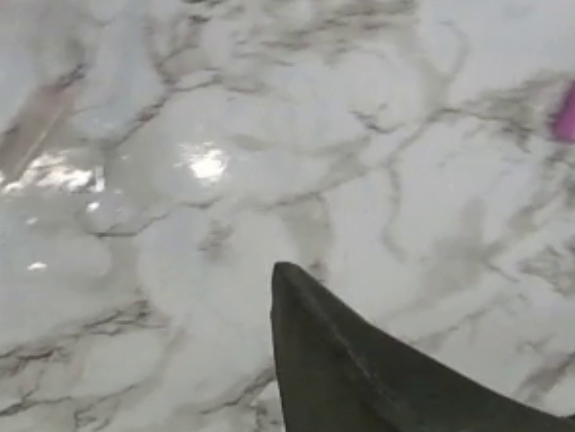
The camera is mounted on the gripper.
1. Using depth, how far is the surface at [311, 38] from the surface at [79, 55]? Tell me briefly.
3.9 inches
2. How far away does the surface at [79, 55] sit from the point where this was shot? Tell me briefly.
The camera is 9.7 inches from the surface at [79, 55].
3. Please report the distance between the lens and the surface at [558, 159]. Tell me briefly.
Around 17.2 inches.
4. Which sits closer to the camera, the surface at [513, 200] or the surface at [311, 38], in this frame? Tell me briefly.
The surface at [311, 38] is closer to the camera.
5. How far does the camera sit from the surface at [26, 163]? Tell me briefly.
Roughly 9.7 inches.
